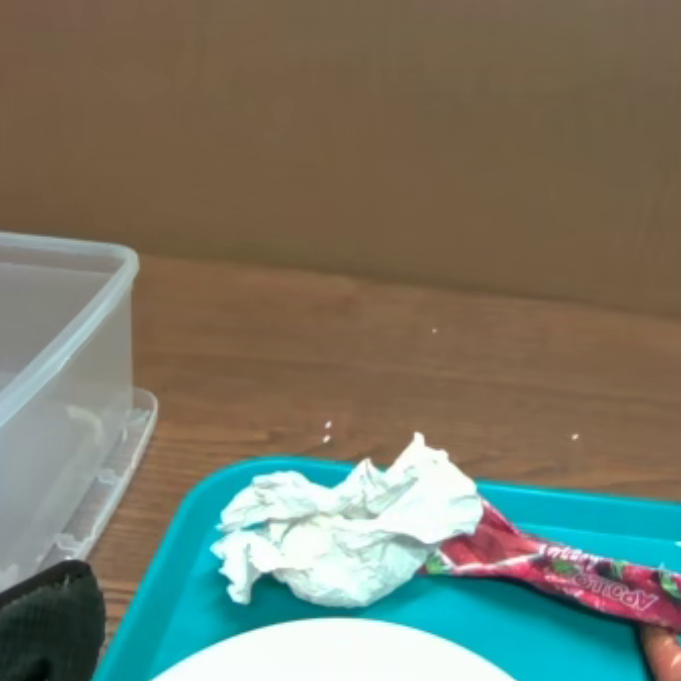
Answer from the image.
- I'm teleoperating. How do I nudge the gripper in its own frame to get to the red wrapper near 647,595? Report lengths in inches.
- 3.9 in to the right / 5.6 in down / 5.5 in forward.
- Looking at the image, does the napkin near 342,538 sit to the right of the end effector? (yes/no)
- No.
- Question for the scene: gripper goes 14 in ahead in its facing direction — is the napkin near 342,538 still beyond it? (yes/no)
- No.
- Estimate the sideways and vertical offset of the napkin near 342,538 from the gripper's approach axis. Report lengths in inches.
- 1.2 in to the left / 4.5 in down.
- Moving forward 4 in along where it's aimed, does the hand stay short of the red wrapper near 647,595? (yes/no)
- Yes.
